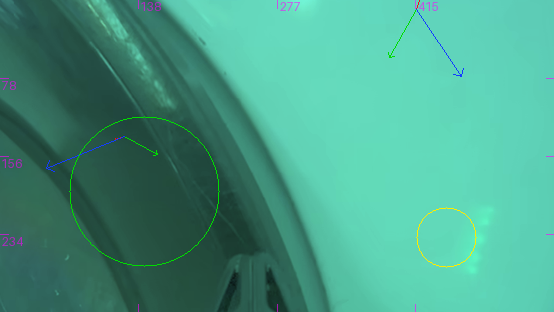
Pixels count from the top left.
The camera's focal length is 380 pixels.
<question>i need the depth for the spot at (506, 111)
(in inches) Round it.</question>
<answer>Around 4 in</answer>
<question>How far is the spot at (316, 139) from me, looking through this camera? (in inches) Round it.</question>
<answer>Around 5 in</answer>
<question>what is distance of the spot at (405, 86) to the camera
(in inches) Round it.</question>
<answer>Around 4 in</answer>
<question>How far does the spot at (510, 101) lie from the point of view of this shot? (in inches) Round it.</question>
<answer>Around 4 in</answer>
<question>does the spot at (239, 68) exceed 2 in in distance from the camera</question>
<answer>Yes</answer>
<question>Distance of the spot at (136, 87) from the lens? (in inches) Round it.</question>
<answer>Around 4 in</answer>
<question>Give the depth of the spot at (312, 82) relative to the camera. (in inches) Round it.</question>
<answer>Around 5 in</answer>
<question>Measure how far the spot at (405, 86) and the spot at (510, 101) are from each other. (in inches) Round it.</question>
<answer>Around 1 in</answer>
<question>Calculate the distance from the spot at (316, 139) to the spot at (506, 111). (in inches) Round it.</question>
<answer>Around 2 in</answer>
